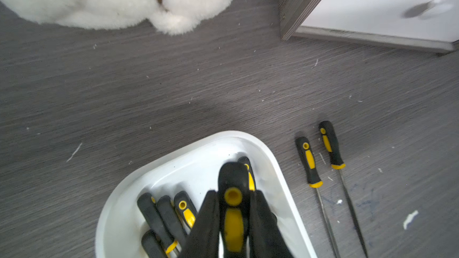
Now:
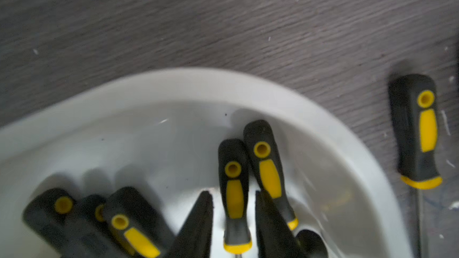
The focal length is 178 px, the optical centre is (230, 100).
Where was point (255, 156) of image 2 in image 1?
[243, 171]
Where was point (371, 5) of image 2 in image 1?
[282, 111]
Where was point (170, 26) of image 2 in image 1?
[207, 118]
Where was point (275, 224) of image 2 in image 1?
on the gripper
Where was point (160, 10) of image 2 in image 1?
[204, 112]
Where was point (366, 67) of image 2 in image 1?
[284, 134]
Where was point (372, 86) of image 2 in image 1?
[288, 142]
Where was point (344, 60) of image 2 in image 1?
[275, 131]
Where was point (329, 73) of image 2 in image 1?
[270, 137]
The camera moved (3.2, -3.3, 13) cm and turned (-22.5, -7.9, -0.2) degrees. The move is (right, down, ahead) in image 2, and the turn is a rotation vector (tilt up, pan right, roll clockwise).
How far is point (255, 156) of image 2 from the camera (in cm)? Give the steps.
Same point in image 1: (243, 171)
Lens distortion: small, but non-square pixels can throw off triangulation
Depth by eye ≈ 8.8 cm
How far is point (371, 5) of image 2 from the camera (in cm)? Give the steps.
Same point in image 1: (282, 111)
Lens distortion: small, but non-square pixels can throw off triangulation
Depth by eye ≈ 9.2 cm
